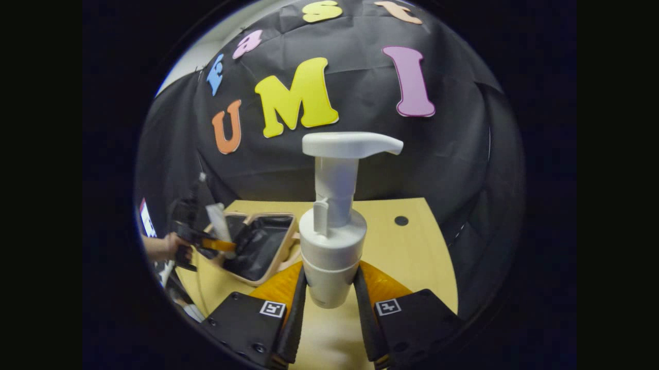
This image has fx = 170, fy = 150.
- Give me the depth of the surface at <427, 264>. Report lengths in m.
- 0.379 meters
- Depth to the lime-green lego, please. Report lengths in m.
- This image doesn't seem to have a lime-green lego in it.
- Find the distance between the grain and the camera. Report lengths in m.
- I can't see the grain here.
